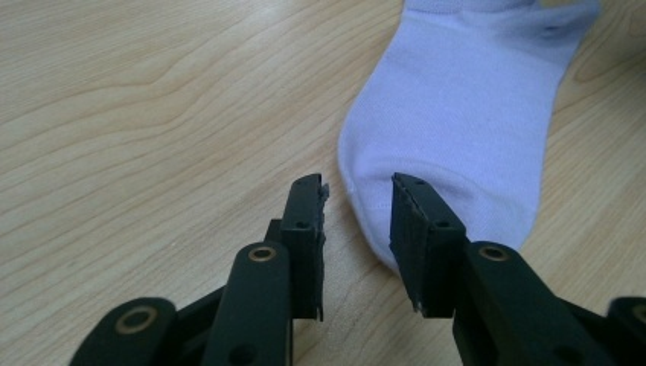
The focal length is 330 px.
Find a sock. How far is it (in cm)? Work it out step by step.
Position in the image: (447, 121)
Opposite edges: (361, 93), (543, 149)
Size in pixels = sqrt((543 - 361)^2 + (149 - 93)^2) = 190 px
Physical size ≈ 8.3 cm
Depth = focal length * physical size / size in pixels = 330 * 8.3 / 190 = 14.4 cm
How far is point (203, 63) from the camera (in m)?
0.155
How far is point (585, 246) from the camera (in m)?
0.124
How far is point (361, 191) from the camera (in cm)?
10.8
